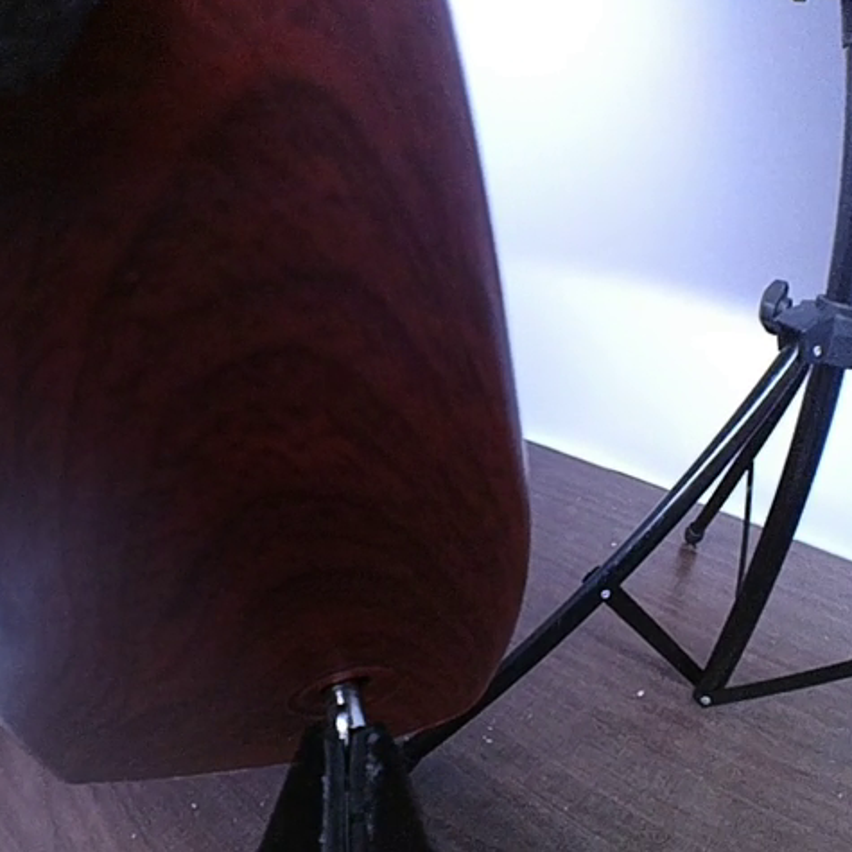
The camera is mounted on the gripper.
Q1. Relative to the TCP, is the tripod at (825, 336) off to the right?
A1. Yes.

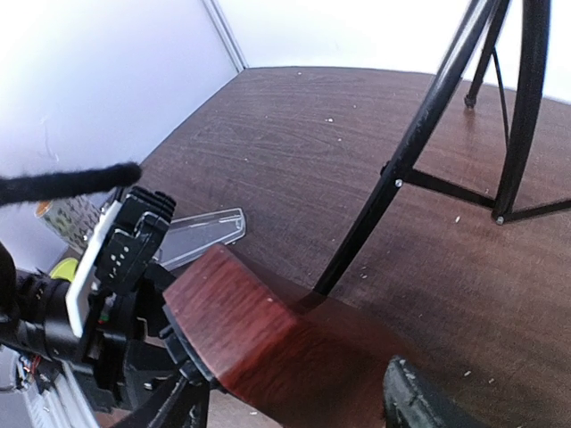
Q2. Relative to the TCP, is the tripod at (399, 171) off to the right?
A2. Yes.

